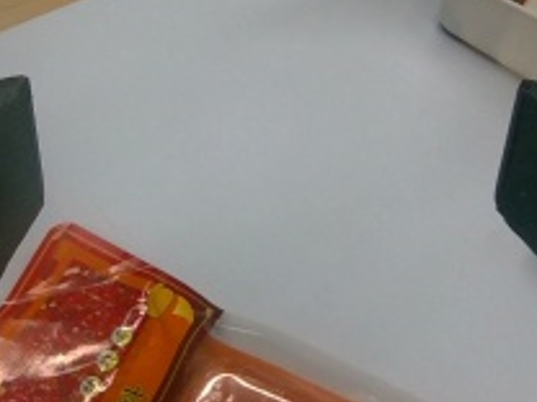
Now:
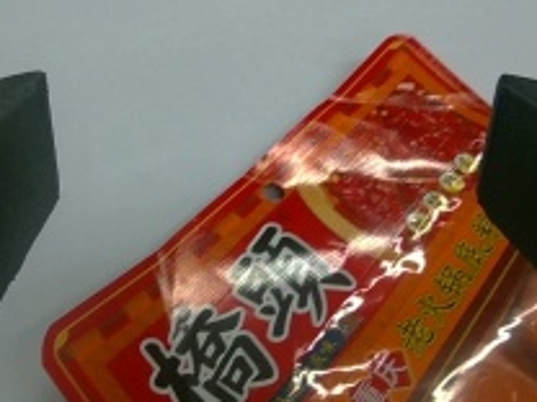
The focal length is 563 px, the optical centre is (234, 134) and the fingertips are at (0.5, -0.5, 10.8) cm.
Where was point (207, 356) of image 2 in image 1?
out of view
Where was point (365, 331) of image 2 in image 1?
out of view
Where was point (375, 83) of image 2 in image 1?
[43, 277]
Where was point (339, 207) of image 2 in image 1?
out of view
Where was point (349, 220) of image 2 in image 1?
out of view
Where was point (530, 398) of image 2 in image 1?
out of view
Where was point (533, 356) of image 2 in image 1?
out of view
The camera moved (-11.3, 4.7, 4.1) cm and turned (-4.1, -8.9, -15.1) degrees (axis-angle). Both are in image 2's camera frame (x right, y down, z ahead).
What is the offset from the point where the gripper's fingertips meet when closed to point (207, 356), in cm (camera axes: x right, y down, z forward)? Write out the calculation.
In image 1: out of view, so can't triangulate
Depth by eye ≈ 15.4 cm
Right of the camera = (x - centre x) · depth / focal length = (207 - 234) · 15.4 / 563 = -0.7 cm
Down from the camera = (y - centre y) · depth / focal length = (356 - 134) · 15.4 / 563 = 6.1 cm
Offset = (right, down, depth) - fingertips = (-0.7, 6.1, 15.4) - (0.5, -0.5, 10.8) = (-1.2, 6.6, 4.6) cm
Between the fingers? no
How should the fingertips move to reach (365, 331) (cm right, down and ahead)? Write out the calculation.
In image 1: out of view, so can't triangulate
Depth by eye ≈ 16.0 cm
Right of the camera = (x - centre x) · depth / focal length = (365 - 234) · 16.0 / 563 = 3.7 cm
Down from the camera = (y - centre y) · depth / focal length = (331 - 134) · 16.0 / 563 = 5.6 cm
Offset = (right, down, depth) - fingertips = (3.7, 5.6, 16.0) - (0.5, -0.5, 10.8) = (3.2, 6.1, 5.2) cm
Between the fingers? no
